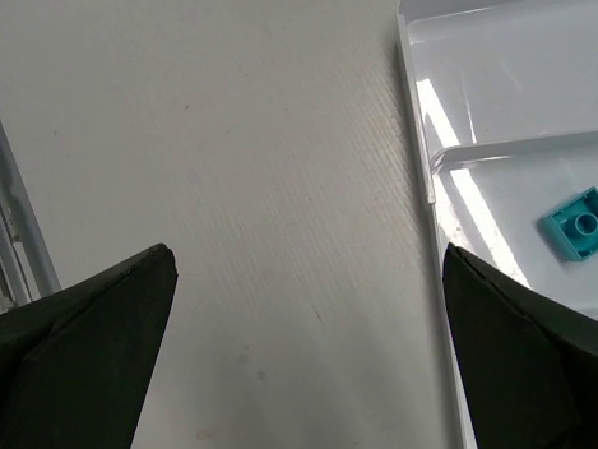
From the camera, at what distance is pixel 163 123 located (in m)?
0.358

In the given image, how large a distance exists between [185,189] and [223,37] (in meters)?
0.113

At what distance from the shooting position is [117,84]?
368 millimetres

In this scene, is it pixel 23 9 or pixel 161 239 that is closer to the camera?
pixel 161 239

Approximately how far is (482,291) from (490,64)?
0.252 m

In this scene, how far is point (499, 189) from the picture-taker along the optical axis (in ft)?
1.007

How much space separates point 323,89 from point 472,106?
100mm

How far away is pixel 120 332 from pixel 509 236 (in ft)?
0.832

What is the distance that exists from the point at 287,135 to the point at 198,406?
0.613 feet

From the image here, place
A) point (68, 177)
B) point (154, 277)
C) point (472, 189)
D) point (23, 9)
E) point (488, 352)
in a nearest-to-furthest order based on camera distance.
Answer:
1. point (488, 352)
2. point (154, 277)
3. point (472, 189)
4. point (68, 177)
5. point (23, 9)

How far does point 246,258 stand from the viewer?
0.336 m

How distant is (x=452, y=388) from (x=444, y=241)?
0.293 feet

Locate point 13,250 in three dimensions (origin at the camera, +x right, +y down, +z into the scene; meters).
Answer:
(-0.206, 0.019, 0.372)

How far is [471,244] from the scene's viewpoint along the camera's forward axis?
30.7 centimetres

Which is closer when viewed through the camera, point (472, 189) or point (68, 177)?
point (472, 189)

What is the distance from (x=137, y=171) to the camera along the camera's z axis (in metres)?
0.358

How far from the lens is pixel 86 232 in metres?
0.360

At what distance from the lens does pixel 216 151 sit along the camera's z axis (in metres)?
0.348

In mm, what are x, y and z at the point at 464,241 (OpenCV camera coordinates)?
(104, 11, 308)

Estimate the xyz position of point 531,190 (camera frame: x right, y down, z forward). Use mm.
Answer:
(145, -21, 303)

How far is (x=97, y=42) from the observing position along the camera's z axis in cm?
37.5

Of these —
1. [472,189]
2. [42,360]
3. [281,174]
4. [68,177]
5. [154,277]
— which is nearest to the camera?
[42,360]
